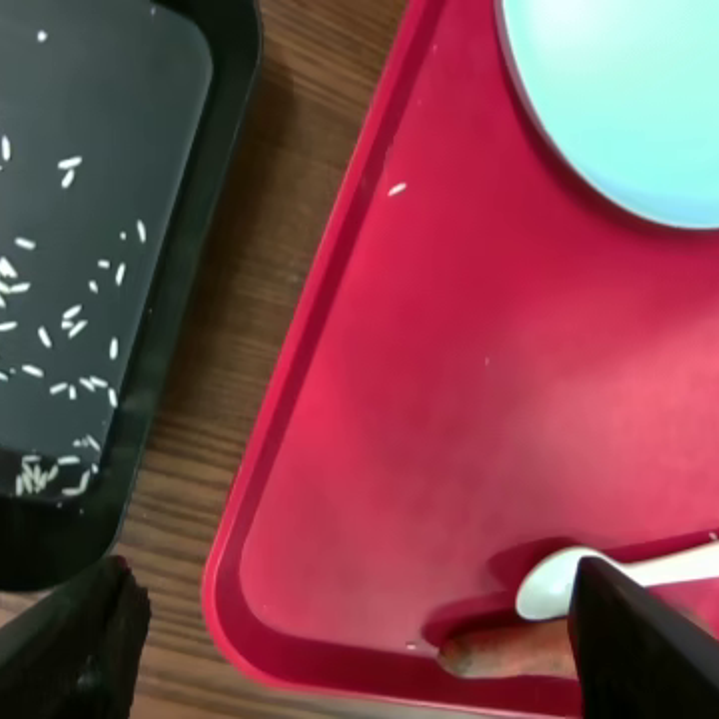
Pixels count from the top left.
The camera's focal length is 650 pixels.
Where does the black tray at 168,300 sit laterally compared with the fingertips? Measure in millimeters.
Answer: left by 58 mm
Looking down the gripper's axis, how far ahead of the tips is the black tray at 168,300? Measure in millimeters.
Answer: approx. 116 mm
